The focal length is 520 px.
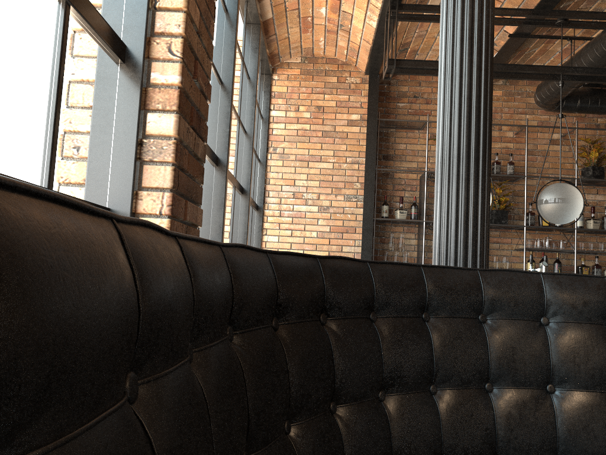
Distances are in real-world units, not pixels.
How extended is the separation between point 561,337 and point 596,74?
12.2ft

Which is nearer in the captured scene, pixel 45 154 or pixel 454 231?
pixel 45 154

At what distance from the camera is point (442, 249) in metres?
1.90

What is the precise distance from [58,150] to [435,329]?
109cm

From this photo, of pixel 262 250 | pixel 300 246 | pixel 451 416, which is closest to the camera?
pixel 262 250

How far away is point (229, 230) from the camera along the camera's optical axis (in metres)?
4.21

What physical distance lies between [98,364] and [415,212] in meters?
5.94

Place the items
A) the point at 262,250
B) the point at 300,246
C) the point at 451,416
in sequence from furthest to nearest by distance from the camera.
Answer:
the point at 300,246 → the point at 451,416 → the point at 262,250

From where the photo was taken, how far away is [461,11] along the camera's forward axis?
1.95 meters

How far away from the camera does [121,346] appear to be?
0.34 metres

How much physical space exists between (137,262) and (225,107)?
3.22 m

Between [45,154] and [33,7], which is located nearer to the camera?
[33,7]

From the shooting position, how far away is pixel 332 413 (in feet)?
3.41

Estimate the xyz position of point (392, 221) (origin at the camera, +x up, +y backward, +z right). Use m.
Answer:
(0.07, -6.30, 1.08)

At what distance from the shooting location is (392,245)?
19.7 ft

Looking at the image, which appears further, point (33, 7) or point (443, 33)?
point (443, 33)

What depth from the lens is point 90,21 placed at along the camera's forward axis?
1.50m

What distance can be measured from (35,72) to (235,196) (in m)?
3.13

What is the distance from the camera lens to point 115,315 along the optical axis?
33 centimetres

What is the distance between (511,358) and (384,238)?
4963 millimetres

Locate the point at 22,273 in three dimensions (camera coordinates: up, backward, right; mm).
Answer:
(-21, -241, -129)

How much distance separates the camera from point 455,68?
1.94m

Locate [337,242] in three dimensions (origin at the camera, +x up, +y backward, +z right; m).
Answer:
(-0.17, -5.89, 0.38)
